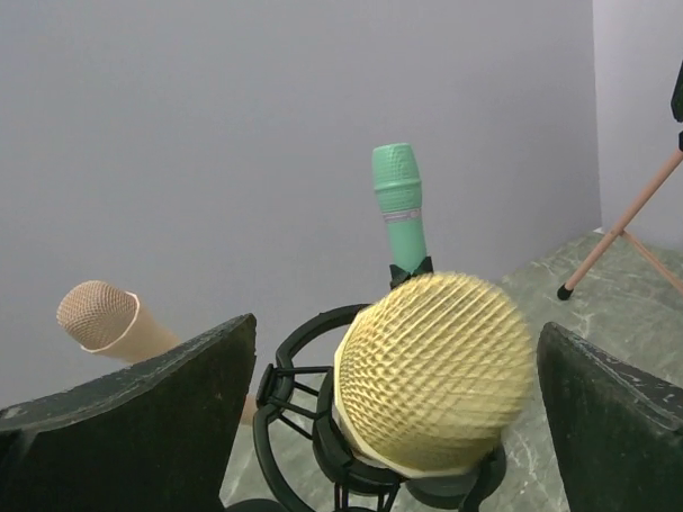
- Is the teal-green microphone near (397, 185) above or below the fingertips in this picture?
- above
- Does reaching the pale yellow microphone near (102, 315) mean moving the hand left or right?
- left
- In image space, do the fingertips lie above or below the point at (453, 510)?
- above
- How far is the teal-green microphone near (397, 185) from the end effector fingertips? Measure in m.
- about 0.306 m
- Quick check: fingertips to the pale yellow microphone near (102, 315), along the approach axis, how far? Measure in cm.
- about 10.4 cm
